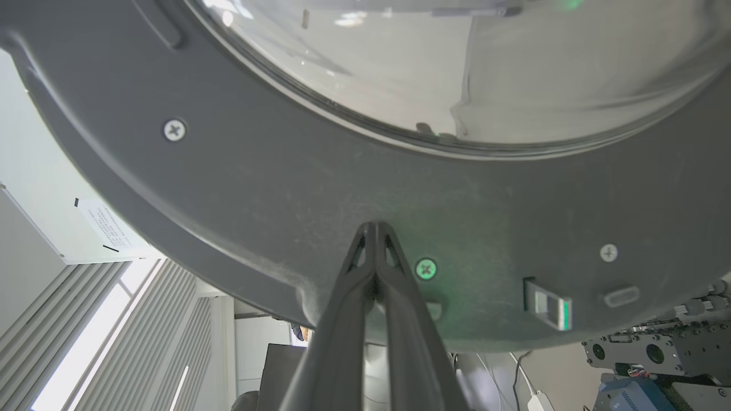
Judging by eye, the spot at pixel 469,225 is 5.0in from the camera.
The spot at pixel 166,138 lies at roughly 4.7in from the camera.
The distance from the spot at pixel 179,147 to the spot at pixel 469,225 is 5.1in.
The distance from the camera to the spot at pixel 162,96 is 4.7in.
The vector from the spot at pixel 166,138 to the spot at pixel 162,96 has a length of 0.7in.
The distance between the lens and the spot at pixel 338,232 is 4.8in.
The real-world distance between the spot at pixel 181,158 and the spot at pixel 338,232 is approximately 2.9in.
